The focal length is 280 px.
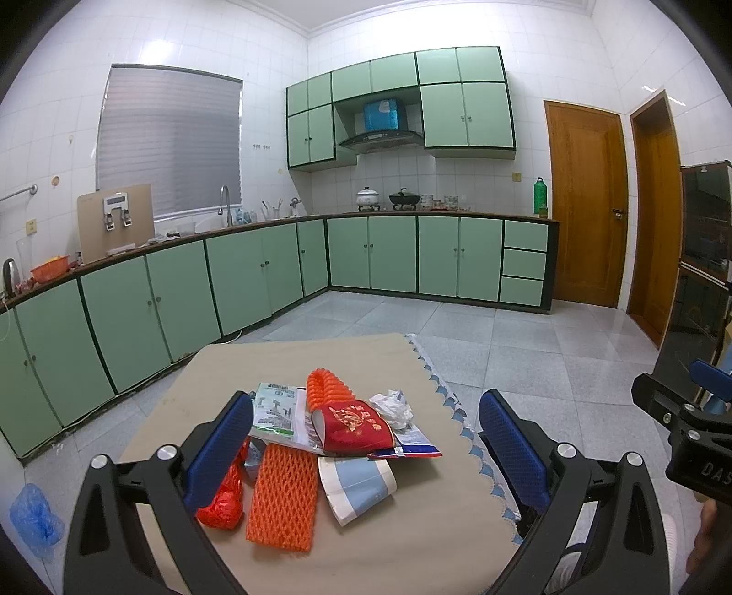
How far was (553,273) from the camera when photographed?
1822 millimetres

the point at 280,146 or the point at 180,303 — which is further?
the point at 280,146

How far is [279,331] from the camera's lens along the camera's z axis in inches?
77.45

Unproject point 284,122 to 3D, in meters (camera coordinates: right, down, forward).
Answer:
(-0.896, -2.073, 2.469)

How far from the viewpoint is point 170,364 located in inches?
54.08

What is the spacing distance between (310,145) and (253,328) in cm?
191.0

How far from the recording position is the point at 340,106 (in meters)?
2.26

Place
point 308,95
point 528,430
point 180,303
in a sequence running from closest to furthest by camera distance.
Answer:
point 528,430
point 180,303
point 308,95

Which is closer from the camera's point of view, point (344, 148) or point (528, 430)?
point (528, 430)

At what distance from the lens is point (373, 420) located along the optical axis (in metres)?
0.32

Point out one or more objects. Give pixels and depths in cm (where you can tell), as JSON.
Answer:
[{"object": "red crinkled wrapper", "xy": [224, 501], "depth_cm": 22.8}, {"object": "crumpled white tissue", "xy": [392, 406], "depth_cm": 36.0}, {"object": "orange foam net", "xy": [284, 497]}, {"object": "small beige table", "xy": [412, 527], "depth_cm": 23.1}, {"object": "blue plastic bag", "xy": [34, 517]}, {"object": "pale blue paper", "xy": [359, 488], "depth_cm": 25.0}]

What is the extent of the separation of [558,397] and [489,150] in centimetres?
191.6

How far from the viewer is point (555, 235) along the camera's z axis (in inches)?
67.65

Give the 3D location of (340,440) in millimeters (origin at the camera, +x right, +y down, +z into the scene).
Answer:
(-28, 139, 279)

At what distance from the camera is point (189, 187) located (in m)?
1.74

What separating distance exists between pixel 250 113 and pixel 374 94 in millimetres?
1215

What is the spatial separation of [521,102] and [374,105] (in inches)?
56.52

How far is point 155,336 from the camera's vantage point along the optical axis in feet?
4.19
